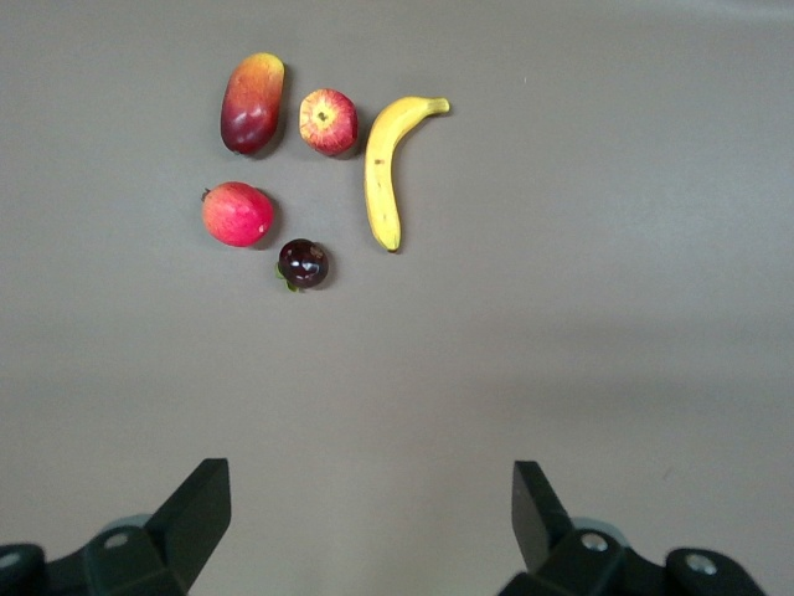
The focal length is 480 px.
The small dark fruit at (x=302, y=266) - right of the hand or not? Answer in JSON.
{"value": false}
What forward advance puts the fingertips level with the small dark fruit at (x=302, y=266), in millimeters? A rough figure will do. Answer in JSON.
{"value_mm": 417}
